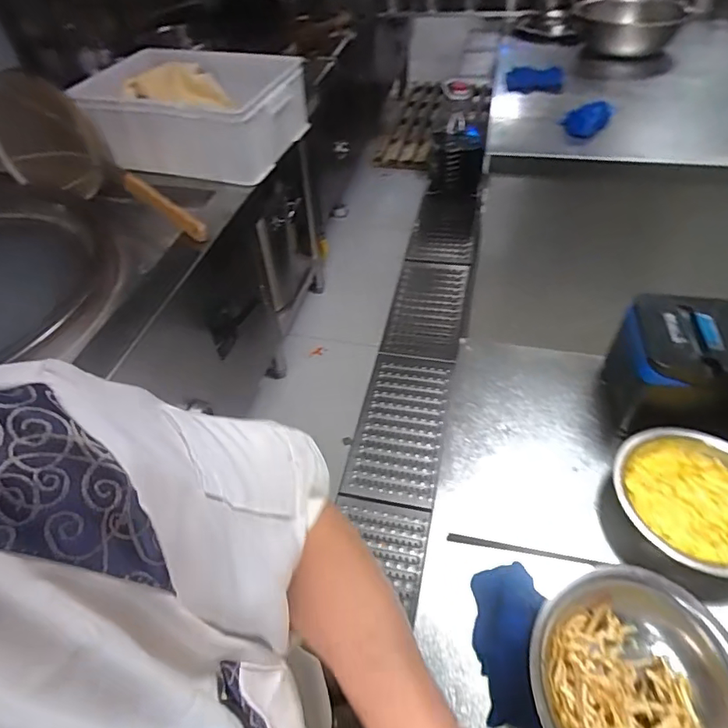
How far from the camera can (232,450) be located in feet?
0.944

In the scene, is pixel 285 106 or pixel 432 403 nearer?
pixel 285 106

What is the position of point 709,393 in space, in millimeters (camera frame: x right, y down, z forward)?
(417, 35, 599)

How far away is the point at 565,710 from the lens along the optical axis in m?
0.435

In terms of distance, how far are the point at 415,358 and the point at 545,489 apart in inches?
52.78

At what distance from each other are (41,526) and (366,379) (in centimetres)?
177.0

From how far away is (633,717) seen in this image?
0.439 metres

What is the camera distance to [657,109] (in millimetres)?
1367

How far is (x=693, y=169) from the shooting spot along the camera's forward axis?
1200 millimetres

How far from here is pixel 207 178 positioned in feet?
3.875

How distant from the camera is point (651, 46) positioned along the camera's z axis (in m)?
1.722

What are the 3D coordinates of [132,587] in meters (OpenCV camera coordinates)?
(-0.087, 0.084, 0.187)

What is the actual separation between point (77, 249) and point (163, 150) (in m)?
0.300

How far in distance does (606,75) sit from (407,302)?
107.3 cm

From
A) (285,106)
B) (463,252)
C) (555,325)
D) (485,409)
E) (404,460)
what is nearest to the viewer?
(485,409)

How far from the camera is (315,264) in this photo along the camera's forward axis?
221.7 centimetres

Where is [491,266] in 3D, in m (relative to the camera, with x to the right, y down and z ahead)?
(0.541, -0.412, 2.106)

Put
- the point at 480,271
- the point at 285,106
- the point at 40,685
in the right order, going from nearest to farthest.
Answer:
the point at 40,685, the point at 285,106, the point at 480,271

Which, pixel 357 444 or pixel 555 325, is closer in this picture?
pixel 357 444

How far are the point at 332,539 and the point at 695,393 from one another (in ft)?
1.694

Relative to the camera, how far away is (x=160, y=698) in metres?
0.198

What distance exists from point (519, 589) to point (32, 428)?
0.469 m
